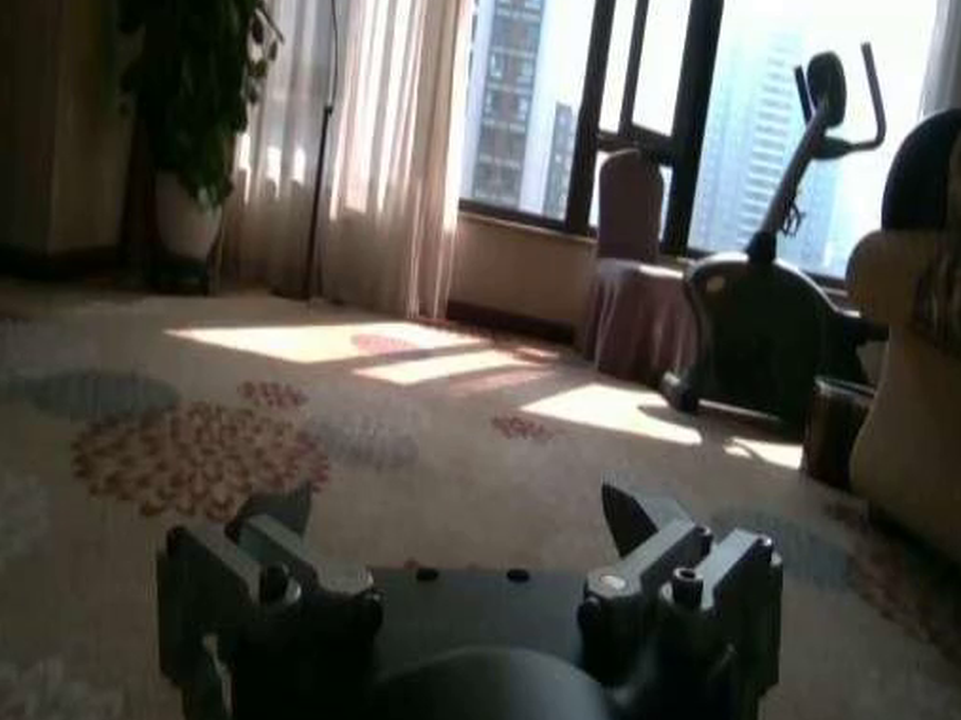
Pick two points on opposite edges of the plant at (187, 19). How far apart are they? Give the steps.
Actual size ≈ 65.9 cm
Endpoints: (121, 25), (268, 13)
Size in the image = √((268 - 121)² + (25 - 13)²) = 147 px
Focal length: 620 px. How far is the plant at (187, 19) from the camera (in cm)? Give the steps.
Distance from the camera = focal length × actual size / size in the image = 620 × 65.9 / 147 = 277.9 cm
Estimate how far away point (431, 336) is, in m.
3.05
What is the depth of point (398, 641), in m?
0.13
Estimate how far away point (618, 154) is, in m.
3.45
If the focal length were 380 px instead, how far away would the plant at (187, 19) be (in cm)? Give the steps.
Distance from the camera = focal length × actual size / size in the image = 380 × 65.9 / 147 = 170.4 cm
